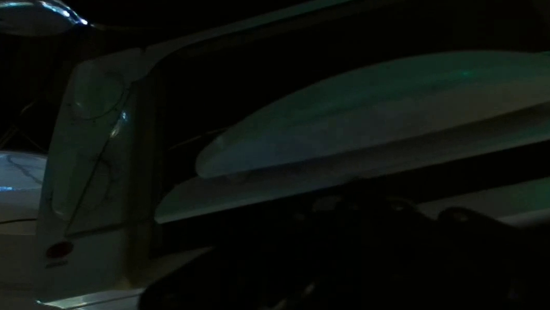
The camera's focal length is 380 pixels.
Compared with the surface at 315,5, is the surface at 487,211 closer to the camera? Format: JSON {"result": true}
Compared with the surface at 146,157, is the surface at 238,21 closer to the camera? Format: JSON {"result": false}
How far is the spoon at 24,13 from me, looking through this camera in meters? Format: JSON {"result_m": 0.264}
How far is the surface at 108,155 from where the picture was taken in meters? Format: JSON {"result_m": 0.241}
Tell me how far into the scene the surface at 28,13 sits, measured from the camera. In meters, please. Format: JSON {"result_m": 0.264}
So how far away from us is the surface at 322,7 in this picture in meters? Format: JSON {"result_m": 0.272}
